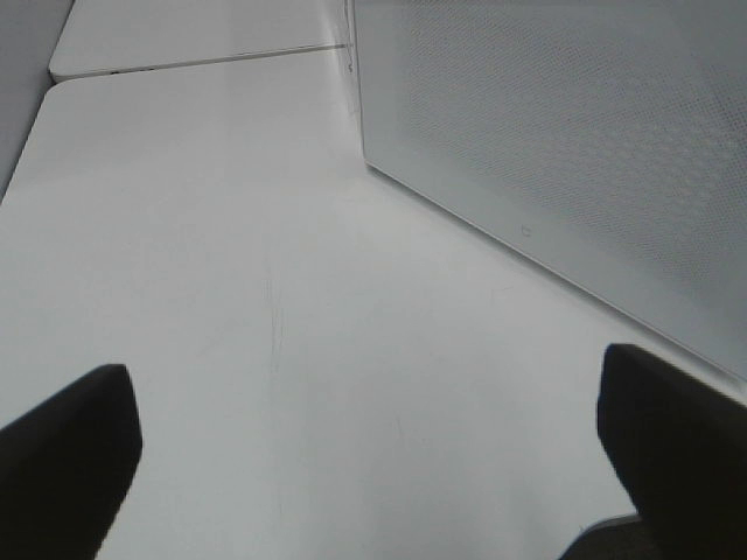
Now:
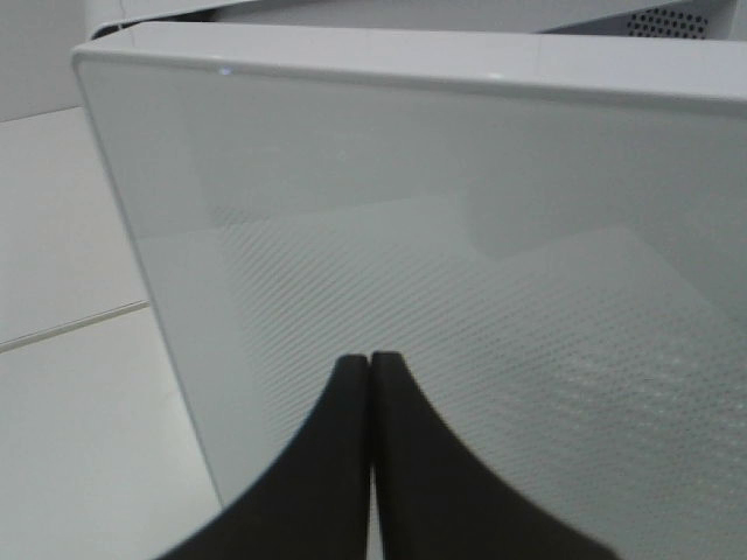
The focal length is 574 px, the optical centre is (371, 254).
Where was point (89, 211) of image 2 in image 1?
out of view
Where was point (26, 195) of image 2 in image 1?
out of view
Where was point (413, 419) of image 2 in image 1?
on the gripper
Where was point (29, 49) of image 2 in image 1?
out of view
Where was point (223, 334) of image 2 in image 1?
[386, 20]
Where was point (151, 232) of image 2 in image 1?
out of view
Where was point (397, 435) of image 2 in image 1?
on the gripper
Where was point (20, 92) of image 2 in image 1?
out of view
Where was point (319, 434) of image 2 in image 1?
on the gripper
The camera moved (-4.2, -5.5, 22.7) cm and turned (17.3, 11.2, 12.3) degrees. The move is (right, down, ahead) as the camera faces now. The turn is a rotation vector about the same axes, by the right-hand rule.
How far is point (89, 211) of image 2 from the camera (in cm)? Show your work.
Same point in image 1: out of view, so can't triangulate
Depth ≈ 63.9 cm
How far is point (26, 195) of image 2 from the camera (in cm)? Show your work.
Same point in image 1: out of view, so can't triangulate
Depth ≈ 64.1 cm
